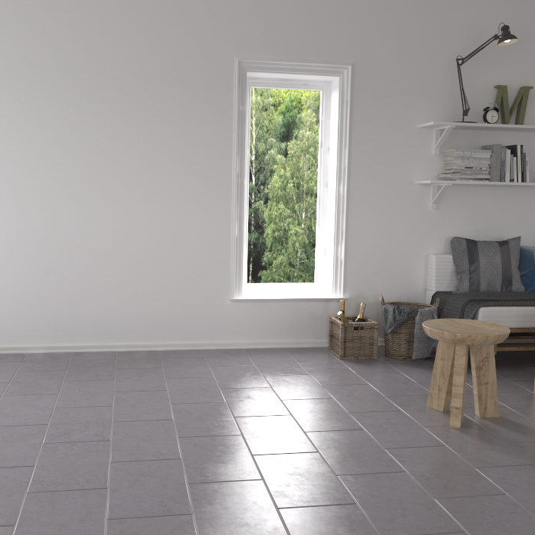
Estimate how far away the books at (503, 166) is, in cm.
500.0
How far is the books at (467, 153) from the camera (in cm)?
498.5
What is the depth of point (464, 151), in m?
4.964
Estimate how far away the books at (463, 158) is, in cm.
500.6
